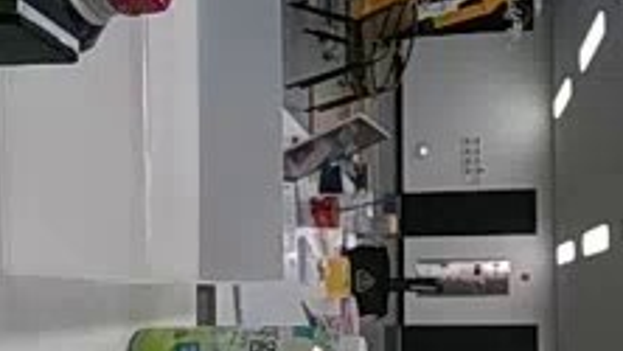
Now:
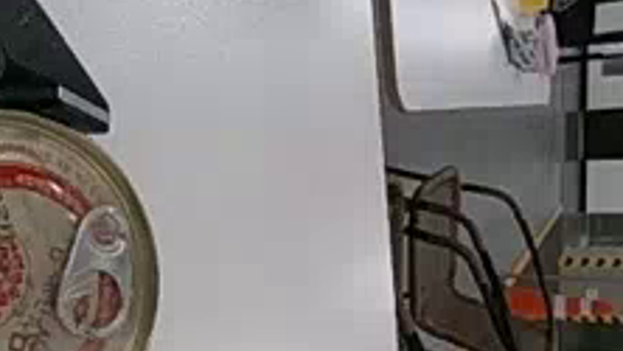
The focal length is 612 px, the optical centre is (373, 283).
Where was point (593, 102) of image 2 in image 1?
[409, 318]
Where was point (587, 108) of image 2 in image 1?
[405, 323]
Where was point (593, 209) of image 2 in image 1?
out of view
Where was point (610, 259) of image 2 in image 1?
out of view
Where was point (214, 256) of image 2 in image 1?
out of view
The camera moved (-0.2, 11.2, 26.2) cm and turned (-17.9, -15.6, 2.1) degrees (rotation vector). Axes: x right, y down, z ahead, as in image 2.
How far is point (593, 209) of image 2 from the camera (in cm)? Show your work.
In image 1: out of view, so can't triangulate
Depth by eye ~ 808.5 cm
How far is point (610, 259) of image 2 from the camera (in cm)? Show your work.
In image 1: out of view, so can't triangulate
Depth by eye ~ 575.5 cm
